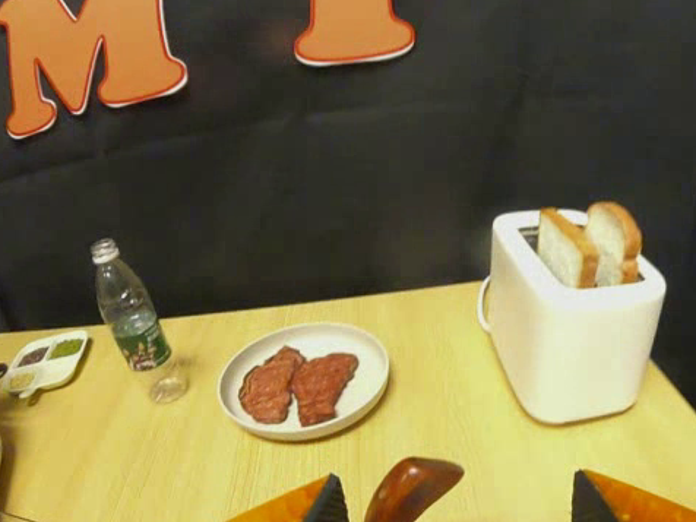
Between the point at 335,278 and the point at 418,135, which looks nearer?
the point at 418,135

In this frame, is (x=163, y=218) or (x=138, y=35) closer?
(x=138, y=35)

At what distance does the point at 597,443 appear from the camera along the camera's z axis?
0.35 metres

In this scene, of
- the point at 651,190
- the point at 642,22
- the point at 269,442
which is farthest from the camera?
the point at 651,190

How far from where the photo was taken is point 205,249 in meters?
0.70

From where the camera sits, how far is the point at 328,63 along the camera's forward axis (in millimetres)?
573

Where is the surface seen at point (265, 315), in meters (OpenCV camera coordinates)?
(-0.127, 0.091, 0.696)

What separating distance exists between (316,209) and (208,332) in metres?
0.26

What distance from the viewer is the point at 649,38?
0.52 metres

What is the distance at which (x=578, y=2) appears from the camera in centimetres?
50.5

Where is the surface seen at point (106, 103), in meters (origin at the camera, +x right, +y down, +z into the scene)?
(-0.374, -0.260, 0.595)

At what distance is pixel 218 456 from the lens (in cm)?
42.9

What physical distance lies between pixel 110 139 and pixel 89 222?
15.7 centimetres

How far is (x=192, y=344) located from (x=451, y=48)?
585 mm

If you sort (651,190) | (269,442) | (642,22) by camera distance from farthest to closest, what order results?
1. (651,190)
2. (642,22)
3. (269,442)

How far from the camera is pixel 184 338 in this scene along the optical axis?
67.0 centimetres

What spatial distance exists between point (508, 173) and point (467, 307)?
0.755ft

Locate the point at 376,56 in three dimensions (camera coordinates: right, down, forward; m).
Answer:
(0.025, -0.307, 0.568)

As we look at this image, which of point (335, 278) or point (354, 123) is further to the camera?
point (335, 278)

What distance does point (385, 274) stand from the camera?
0.71 m

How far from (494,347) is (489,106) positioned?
0.37 meters

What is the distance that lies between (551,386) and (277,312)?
0.44 metres

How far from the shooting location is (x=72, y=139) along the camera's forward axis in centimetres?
61.9
